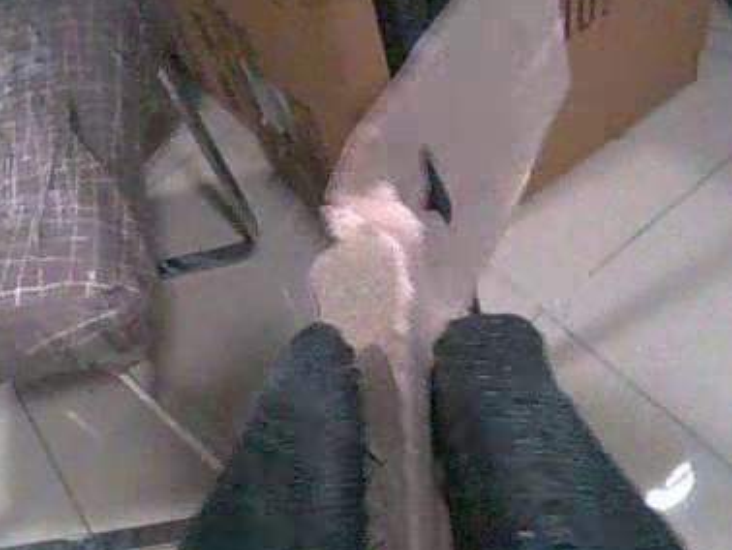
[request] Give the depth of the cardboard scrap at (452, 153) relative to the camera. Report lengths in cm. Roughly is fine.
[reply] 13 cm.
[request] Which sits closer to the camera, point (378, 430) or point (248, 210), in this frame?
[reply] Point (378, 430).
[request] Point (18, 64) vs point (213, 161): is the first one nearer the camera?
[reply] Yes.
